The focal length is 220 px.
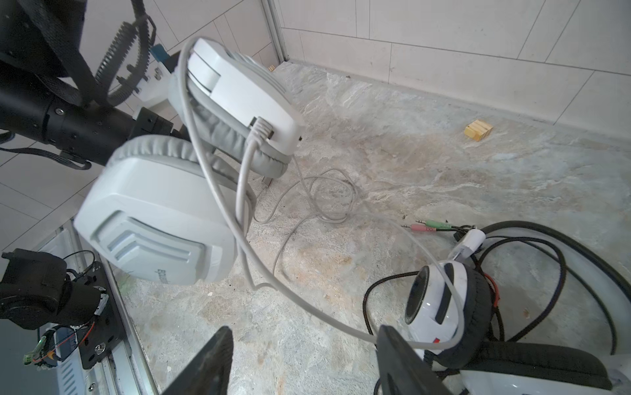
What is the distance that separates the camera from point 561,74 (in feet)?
1.17

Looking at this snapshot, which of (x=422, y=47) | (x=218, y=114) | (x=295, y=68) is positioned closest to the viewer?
(x=218, y=114)

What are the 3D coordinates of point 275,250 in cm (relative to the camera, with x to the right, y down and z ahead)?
(-5.1, 6.3, 39.3)

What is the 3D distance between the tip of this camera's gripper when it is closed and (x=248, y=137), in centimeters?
9.2

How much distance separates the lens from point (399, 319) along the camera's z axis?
0.29 metres

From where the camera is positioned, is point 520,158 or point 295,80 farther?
point 295,80

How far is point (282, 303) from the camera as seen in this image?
34.4 centimetres

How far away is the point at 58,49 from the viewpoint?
16.1 cm

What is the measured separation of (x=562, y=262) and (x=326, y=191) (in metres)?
0.32

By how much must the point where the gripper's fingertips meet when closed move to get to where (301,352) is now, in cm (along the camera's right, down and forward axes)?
(-0.2, 12.9, 21.0)

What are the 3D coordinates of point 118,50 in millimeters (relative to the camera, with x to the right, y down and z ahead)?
(-144, -118, 172)

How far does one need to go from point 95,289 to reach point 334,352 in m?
0.45

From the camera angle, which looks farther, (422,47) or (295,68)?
(295,68)

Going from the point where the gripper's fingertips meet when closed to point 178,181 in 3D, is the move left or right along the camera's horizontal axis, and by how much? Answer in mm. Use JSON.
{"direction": "left", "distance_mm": 57}

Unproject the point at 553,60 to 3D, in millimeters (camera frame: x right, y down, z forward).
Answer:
(396, -226, 353)

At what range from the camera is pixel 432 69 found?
1.584 feet

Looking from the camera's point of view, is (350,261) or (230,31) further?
(230,31)

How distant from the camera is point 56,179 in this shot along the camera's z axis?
0.53m

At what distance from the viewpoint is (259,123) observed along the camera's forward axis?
11.6cm

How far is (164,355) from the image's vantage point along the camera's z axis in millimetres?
351

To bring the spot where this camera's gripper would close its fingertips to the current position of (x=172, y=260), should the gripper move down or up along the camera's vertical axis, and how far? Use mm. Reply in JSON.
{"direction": "up", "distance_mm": 27}

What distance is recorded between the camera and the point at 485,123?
39.6 cm

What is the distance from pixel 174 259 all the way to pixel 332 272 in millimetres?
266

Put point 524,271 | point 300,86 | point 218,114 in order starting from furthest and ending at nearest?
point 300,86
point 524,271
point 218,114

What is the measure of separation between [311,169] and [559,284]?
1.249 feet

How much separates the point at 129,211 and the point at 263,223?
327 millimetres

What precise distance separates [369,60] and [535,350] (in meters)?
0.61
